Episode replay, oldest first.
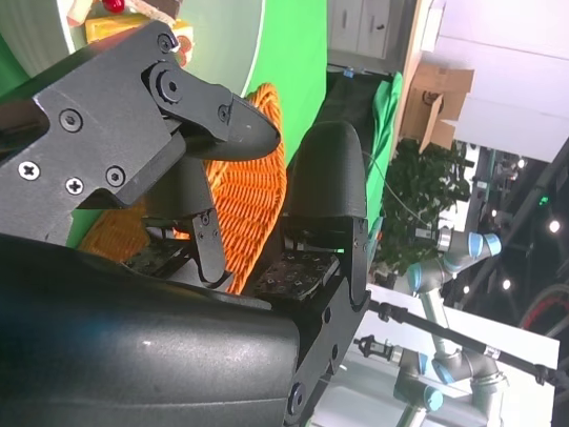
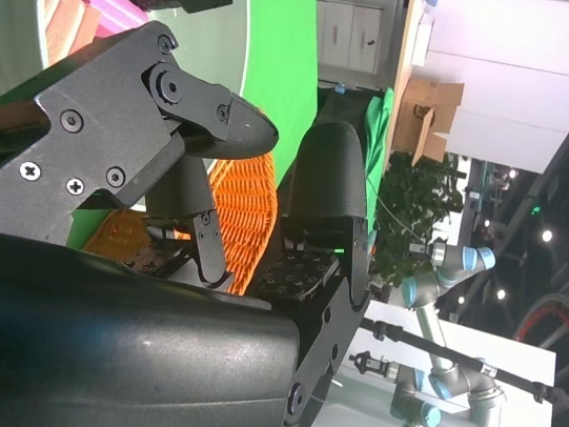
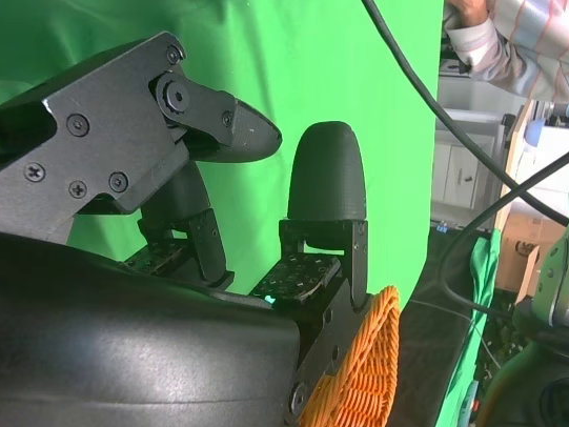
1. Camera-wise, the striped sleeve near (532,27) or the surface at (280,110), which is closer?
I'd say the surface at (280,110).
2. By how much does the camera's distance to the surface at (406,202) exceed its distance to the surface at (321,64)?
by 275 millimeters
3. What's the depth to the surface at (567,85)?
Estimated at 821 millimeters.
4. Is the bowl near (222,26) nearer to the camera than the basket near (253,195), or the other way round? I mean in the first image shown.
Pretty sure it's the bowl.
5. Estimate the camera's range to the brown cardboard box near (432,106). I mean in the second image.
2226 millimeters from the camera.
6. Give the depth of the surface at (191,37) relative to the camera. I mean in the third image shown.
Somewhere near 210 millimeters.
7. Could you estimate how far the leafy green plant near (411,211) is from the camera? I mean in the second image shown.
Maybe 4280 millimeters.
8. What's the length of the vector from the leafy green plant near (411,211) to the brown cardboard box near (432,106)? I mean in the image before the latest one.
roughly 2198 millimeters
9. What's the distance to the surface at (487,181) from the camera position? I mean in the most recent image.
The surface at (487,181) sits about 2010 millimeters away.
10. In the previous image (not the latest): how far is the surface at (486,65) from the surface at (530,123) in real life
approx 485 millimeters
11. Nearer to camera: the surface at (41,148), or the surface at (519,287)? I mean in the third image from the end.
The surface at (41,148) is nearer the lens.
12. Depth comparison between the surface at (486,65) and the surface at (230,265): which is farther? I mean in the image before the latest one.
It would be the surface at (486,65).
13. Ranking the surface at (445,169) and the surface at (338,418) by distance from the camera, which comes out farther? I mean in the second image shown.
I think the surface at (445,169).
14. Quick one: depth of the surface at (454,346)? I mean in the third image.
The camera is 949 millimeters from the surface at (454,346).
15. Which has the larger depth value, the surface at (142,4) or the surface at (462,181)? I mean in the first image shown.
The surface at (462,181), by depth.
